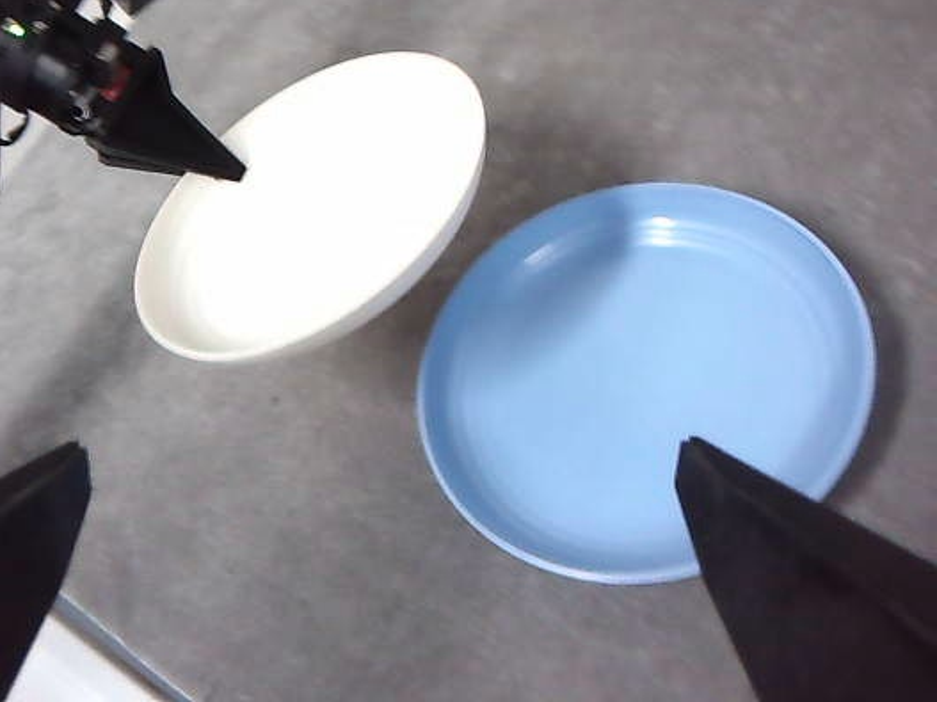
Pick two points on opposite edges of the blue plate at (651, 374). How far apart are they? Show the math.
Real size ≈ 19.8 cm
Edge pixels: (449, 497), (837, 260)
Apparent size = √((837 - 449)² + (497 - 260)²) = 455 px
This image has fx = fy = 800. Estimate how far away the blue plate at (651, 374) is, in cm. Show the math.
Depth = focal length × real size / apparent size = 800 × 19.8 / 455 = 34.8 cm
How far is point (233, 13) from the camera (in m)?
0.781
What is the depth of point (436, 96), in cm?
39.7
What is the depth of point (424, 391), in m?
0.402
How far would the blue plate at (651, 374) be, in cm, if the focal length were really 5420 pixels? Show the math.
Depth = focal length × real size / apparent size = 5420 × 19.8 / 455 = 235.9 cm
